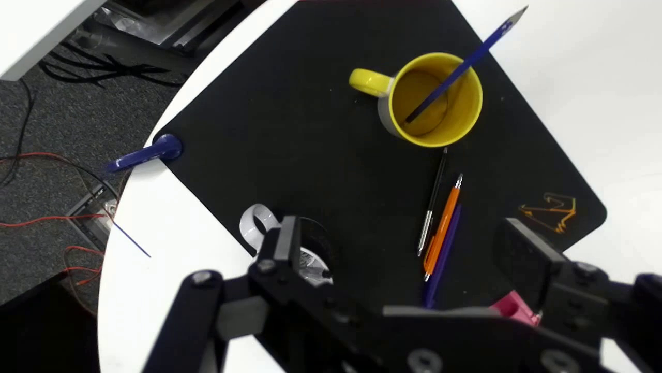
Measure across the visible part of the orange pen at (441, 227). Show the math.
Real span ≈ 13.7 cm
Endpoints: (424, 278), (461, 173)
Span in pixels = √((461 - 424)² + (278 - 173)²) = 111 px
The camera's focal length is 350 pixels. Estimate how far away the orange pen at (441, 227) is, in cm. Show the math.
Distance from the camera = focal length · real span / span in pixels = 350 · 13.7 / 111 = 43.2 cm
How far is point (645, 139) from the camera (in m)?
0.40
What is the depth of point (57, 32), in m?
0.40
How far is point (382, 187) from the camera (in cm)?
42.7
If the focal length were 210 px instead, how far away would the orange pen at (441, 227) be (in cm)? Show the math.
Distance from the camera = focal length · real span / span in pixels = 210 · 13.7 / 111 = 25.9 cm
